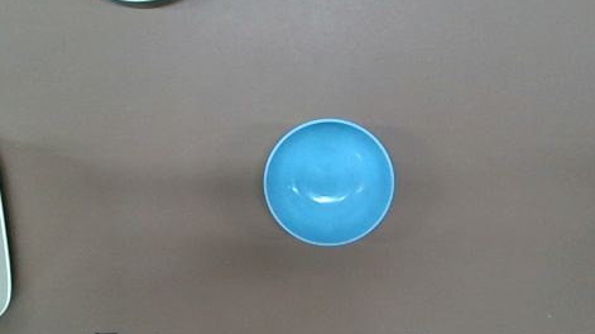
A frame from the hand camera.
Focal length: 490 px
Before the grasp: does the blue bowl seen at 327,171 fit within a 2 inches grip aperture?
No
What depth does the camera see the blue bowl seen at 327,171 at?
About 55.3 centimetres
